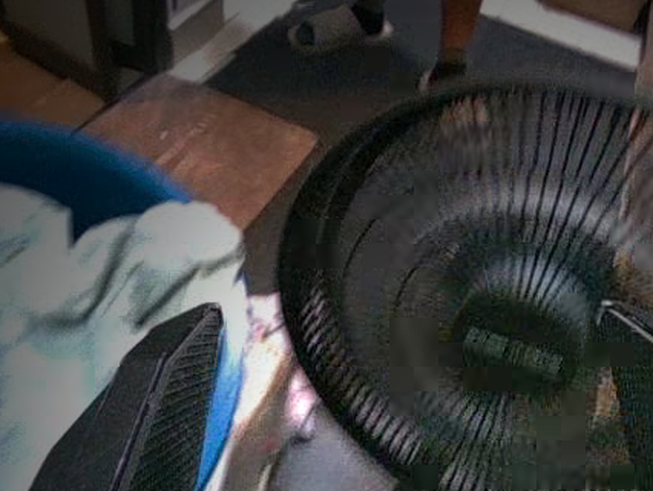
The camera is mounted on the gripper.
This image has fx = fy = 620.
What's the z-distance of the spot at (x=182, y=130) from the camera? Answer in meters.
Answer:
1.104
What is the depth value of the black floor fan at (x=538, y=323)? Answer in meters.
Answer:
0.368
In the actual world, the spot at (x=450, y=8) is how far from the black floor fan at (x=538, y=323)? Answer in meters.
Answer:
0.969
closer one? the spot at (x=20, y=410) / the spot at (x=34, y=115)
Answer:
spot at (x=20, y=410)
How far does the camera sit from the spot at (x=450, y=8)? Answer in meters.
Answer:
1.189
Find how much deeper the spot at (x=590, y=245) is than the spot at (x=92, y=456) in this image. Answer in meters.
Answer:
0.269
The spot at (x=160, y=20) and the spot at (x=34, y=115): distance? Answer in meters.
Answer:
0.278
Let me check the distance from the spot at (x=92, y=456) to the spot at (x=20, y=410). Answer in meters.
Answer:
0.250
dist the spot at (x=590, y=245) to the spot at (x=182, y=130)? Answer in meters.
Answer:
0.883
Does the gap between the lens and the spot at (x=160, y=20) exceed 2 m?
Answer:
nope
